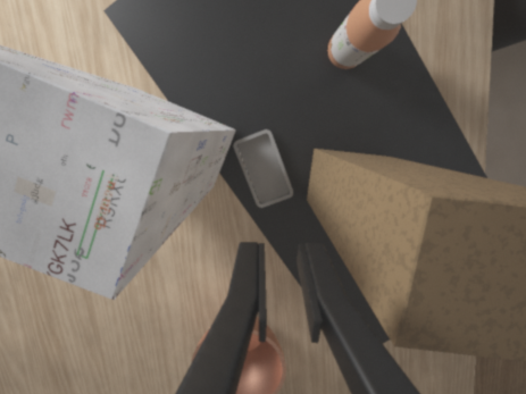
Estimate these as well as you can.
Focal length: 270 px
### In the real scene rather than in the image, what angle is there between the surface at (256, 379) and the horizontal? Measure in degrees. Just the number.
70

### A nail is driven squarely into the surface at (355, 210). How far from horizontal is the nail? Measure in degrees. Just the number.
0

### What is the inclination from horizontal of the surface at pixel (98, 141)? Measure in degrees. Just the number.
0

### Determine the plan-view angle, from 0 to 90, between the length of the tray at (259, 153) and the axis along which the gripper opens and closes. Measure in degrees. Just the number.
68

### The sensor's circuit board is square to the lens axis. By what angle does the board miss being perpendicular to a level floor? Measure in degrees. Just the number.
76

